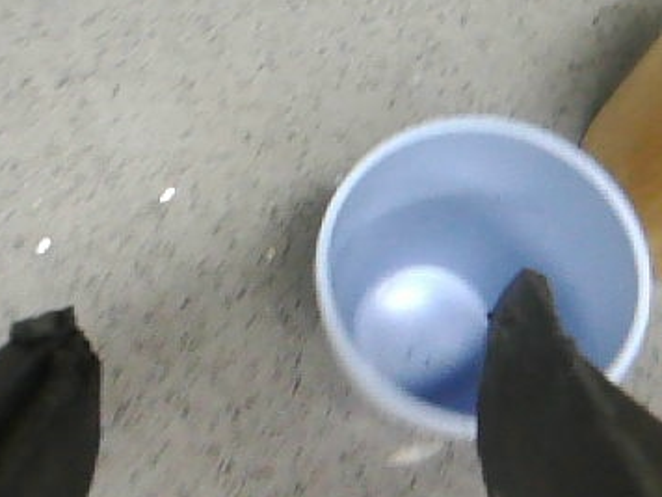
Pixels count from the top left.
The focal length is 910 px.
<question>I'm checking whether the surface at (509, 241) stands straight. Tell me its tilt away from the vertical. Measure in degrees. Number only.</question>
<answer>4</answer>
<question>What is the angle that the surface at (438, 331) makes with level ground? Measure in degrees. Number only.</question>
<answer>1</answer>
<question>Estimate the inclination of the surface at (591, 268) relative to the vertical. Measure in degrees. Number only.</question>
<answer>8</answer>
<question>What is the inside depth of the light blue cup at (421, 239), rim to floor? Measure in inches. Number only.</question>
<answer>4</answer>
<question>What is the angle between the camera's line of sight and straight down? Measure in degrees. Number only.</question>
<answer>15</answer>
